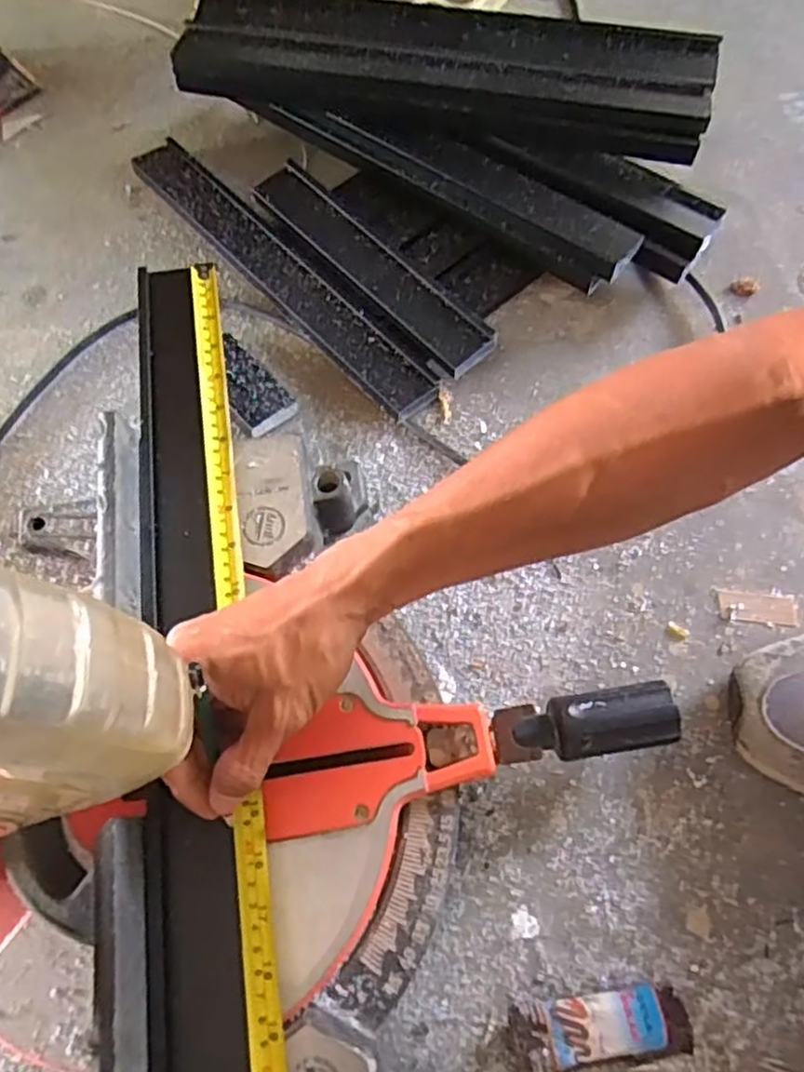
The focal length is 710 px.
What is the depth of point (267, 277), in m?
0.613
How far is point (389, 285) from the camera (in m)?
0.591
